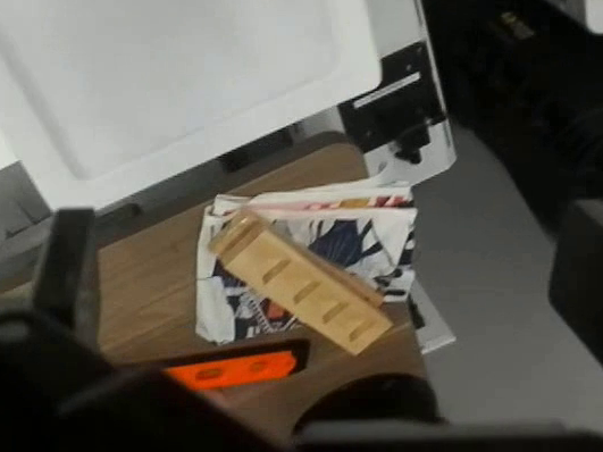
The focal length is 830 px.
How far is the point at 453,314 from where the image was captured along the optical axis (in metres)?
1.374

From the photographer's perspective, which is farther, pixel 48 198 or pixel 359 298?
pixel 359 298

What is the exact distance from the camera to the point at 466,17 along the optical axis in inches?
53.18

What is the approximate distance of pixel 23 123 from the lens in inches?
14.33

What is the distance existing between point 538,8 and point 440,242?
409mm

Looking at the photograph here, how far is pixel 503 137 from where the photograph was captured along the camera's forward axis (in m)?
1.379

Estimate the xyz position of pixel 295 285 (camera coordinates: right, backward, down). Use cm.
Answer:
(-0.7, -77.8, 5.5)

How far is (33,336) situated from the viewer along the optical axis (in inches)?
4.08

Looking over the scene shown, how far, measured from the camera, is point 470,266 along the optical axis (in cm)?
141.9

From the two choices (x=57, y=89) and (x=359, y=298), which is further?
(x=359, y=298)

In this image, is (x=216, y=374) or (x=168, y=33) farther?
(x=216, y=374)

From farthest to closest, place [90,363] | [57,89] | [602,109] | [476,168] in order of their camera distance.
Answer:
[476,168] > [602,109] > [57,89] > [90,363]

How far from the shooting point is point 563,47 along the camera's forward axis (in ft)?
4.125

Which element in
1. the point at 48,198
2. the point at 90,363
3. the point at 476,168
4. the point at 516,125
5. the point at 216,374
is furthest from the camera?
the point at 476,168

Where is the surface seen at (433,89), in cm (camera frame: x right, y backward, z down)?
(16.8, -110.7, -17.8)

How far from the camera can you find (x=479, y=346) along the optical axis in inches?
52.32

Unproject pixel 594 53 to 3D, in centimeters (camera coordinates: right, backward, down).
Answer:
(41.1, -123.5, -24.5)

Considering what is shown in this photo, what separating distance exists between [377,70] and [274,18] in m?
0.065

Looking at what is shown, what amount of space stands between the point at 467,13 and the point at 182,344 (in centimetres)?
79.2

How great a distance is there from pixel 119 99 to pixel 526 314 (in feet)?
3.505

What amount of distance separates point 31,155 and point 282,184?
392mm

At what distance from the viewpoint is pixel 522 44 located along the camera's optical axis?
50.48 inches

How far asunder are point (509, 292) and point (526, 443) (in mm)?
1311
